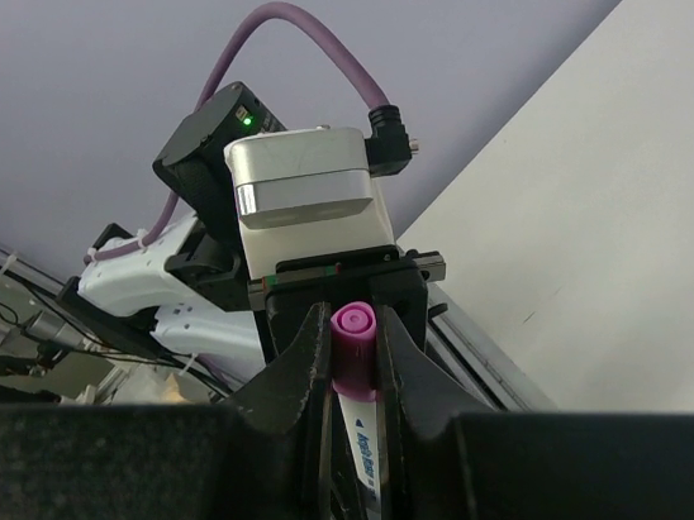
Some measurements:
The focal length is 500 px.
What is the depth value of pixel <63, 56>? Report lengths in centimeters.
54.7

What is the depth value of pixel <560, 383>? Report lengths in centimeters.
42.0

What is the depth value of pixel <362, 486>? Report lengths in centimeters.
18.3

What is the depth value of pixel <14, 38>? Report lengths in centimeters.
52.8

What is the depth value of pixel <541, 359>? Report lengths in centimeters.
44.6

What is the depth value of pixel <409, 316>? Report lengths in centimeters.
18.7

